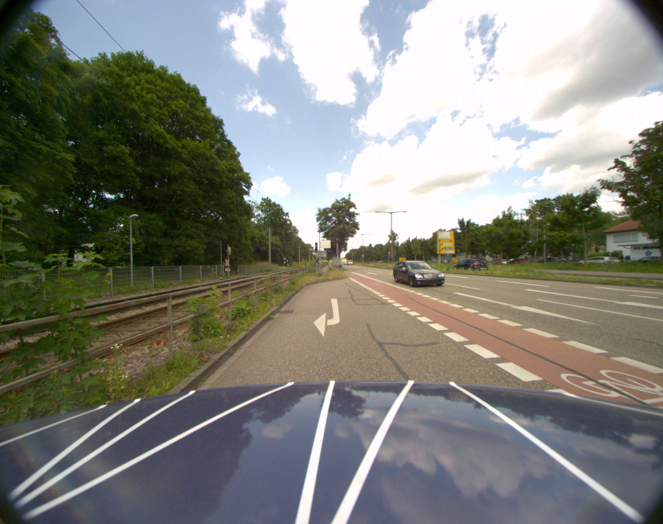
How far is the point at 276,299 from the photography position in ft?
27.5

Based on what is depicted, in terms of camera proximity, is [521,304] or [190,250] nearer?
[521,304]

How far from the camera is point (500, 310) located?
7083mm

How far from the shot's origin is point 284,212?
65.7m

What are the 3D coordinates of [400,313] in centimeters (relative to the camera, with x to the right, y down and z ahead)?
(211, 151, 726)

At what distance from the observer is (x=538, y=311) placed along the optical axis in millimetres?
6868

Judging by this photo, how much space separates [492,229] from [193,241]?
1509 inches

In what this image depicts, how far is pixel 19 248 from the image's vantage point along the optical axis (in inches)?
431

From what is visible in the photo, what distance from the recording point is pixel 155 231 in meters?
17.7

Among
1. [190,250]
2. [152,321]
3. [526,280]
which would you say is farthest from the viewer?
[190,250]

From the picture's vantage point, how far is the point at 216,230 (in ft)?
80.5

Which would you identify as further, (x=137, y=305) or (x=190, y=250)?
(x=190, y=250)

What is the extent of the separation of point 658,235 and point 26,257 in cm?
4806

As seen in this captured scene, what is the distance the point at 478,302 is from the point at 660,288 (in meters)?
7.72

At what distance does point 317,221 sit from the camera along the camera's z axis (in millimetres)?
39035

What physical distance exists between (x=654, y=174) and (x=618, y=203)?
10.7ft

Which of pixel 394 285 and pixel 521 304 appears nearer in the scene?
pixel 521 304

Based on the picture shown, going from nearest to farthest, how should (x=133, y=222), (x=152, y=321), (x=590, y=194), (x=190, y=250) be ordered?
(x=152, y=321), (x=133, y=222), (x=190, y=250), (x=590, y=194)

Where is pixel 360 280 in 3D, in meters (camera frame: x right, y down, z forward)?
(2.31, 1.30, 19.16)

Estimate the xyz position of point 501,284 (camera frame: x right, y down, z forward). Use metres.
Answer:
(9.46, 1.13, 13.08)

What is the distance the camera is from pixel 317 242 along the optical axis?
80.3 ft

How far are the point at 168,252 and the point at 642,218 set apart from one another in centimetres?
4550

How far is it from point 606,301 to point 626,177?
29374 millimetres
